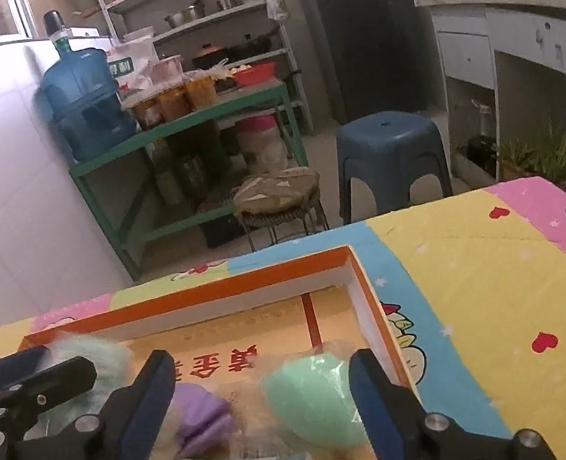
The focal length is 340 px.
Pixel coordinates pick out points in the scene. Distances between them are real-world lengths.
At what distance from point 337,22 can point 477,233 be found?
187.4 cm

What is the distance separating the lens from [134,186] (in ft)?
5.198

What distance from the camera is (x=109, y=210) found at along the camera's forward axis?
1265 millimetres

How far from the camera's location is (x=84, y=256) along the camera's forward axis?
3.357 feet

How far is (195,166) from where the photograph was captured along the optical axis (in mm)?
1777

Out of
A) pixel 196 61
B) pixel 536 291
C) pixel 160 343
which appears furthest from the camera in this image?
pixel 196 61

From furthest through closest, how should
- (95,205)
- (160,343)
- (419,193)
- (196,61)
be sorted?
(196,61) → (95,205) → (419,193) → (160,343)

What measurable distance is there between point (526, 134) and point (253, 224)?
917 millimetres

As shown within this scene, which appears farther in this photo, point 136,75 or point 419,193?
point 136,75

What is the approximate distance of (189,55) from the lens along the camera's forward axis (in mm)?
2003

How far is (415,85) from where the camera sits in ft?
6.370

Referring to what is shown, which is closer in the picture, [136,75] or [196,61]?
[136,75]

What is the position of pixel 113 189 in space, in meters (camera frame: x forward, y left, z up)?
(1.342, 0.730, 0.191)

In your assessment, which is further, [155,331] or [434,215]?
[434,215]

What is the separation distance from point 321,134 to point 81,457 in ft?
7.470

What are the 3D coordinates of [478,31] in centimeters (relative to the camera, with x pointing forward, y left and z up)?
(76.8, -58.5, 60.6)

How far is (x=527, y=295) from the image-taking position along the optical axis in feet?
0.600

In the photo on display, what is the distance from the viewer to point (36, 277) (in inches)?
29.72

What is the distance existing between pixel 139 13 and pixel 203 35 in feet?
1.658

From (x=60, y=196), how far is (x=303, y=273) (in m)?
1.058

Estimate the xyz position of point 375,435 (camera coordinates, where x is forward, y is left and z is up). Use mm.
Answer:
(82, -27, -57)

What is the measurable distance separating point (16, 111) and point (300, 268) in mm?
1099

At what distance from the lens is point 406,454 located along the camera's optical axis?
6.4 cm
